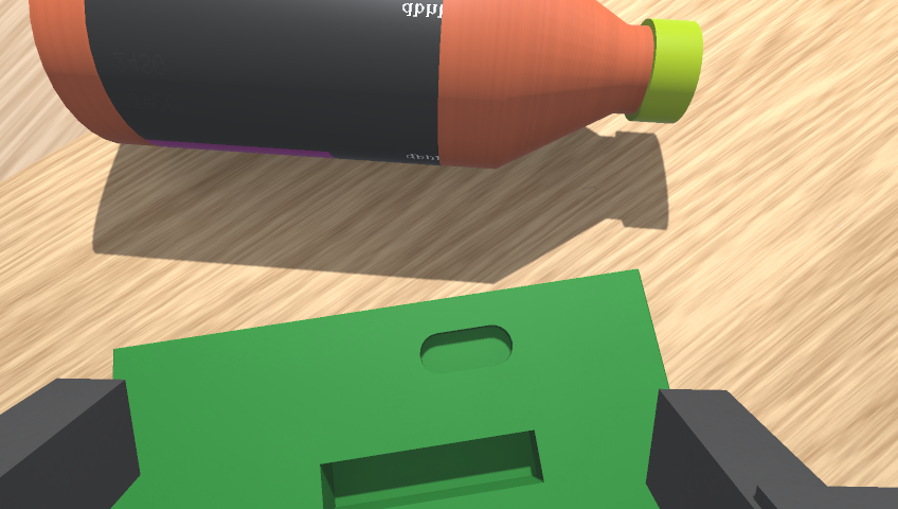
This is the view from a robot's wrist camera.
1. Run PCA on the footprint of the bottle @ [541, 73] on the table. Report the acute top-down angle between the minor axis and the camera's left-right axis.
82°
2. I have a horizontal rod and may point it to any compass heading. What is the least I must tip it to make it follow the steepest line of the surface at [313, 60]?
40°
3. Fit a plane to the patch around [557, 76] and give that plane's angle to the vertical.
39°
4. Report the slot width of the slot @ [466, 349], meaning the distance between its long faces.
1 centimeter
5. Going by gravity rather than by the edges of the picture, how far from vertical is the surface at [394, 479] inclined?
90°
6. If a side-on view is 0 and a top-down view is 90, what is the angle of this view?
75°
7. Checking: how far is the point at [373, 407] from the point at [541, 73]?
10 centimeters
